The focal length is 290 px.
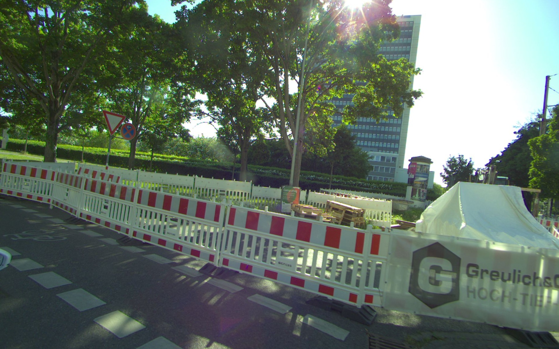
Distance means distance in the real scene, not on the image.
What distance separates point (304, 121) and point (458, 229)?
7.48 meters

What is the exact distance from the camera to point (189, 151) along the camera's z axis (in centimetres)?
5468

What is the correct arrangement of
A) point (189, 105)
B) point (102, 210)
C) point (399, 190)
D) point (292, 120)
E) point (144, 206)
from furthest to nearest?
1. point (399, 190)
2. point (189, 105)
3. point (292, 120)
4. point (102, 210)
5. point (144, 206)

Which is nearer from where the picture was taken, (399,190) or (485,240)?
(485,240)

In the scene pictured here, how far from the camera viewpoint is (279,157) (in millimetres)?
50849

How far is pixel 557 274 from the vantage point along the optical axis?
359cm

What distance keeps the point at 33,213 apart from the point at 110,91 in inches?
744

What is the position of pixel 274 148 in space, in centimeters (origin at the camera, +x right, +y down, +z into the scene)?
(-102, -543, 4768)

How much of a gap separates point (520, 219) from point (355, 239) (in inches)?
247

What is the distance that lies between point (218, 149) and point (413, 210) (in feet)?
134

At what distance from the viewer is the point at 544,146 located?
1490 centimetres

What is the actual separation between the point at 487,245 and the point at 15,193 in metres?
14.5

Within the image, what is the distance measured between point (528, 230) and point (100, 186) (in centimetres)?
1304

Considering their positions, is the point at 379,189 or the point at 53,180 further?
the point at 379,189

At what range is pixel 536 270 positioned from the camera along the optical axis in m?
3.50

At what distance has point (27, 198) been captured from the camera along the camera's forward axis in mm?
8170

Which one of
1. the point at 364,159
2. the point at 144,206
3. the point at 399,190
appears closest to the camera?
the point at 144,206

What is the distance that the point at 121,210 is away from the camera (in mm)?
9100

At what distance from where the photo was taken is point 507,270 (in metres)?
3.51

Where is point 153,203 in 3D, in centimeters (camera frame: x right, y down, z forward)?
(-227, 37, 513)

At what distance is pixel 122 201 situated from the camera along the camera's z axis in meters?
5.66

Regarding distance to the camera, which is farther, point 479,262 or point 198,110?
point 198,110

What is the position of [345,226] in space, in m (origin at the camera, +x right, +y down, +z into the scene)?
(2.26, 1.49, 10.04)
